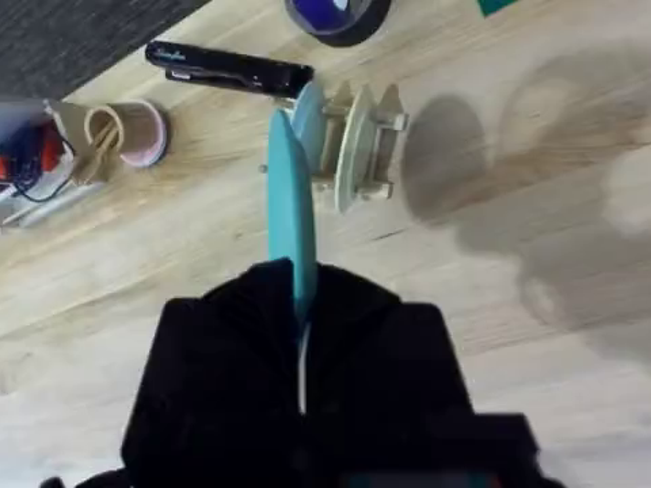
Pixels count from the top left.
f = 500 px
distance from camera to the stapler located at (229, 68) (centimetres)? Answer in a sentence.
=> The range from the camera to the stapler located at (229, 68) is 50.0 cm.
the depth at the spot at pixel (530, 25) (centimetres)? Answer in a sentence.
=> Measured from the camera, the spot at pixel (530, 25) is 43.8 cm away.
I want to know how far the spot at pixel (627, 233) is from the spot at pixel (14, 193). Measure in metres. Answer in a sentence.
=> From the spot at pixel (627, 233) to the spot at pixel (14, 193) it is 0.708 m.
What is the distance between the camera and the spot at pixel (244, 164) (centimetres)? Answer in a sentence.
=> The range from the camera to the spot at pixel (244, 164) is 55.8 cm.
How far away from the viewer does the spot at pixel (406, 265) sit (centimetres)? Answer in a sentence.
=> The spot at pixel (406, 265) lies at roughly 50.4 cm from the camera.
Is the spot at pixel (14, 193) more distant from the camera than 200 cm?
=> No.
